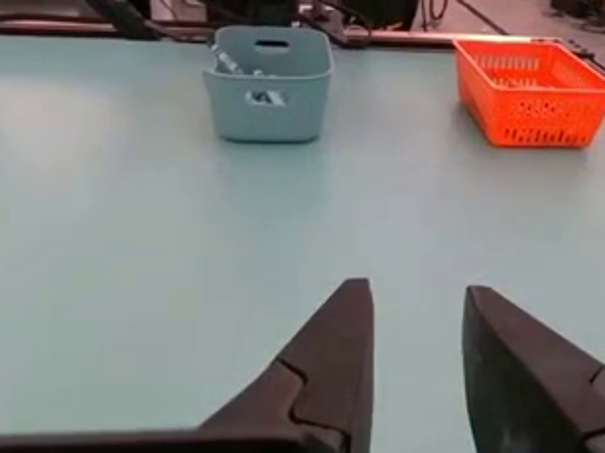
Operator: Report the point-to-point distance between point 20,284 and point 280,247. Measure in centimetres.
Robot: 14.3 cm
Operator: Determine whether point 598,79 or point 255,304 is closer to the camera.
Robot: Point 255,304
Operator: Between point 255,304 and point 182,388, what's the distance? Measure in centimetres.
Robot: 6.7 cm
Operator: How far away does point 111,282 sit from the point where this was shot? Measure in centimetres.
Robot: 35.8 cm
Operator: Camera distance of point 182,388? Measure in centimetres.
Robot: 29.0 cm
Operator: What's the camera's distance to point 20,284? Measure in centimetres.
Robot: 35.5 cm
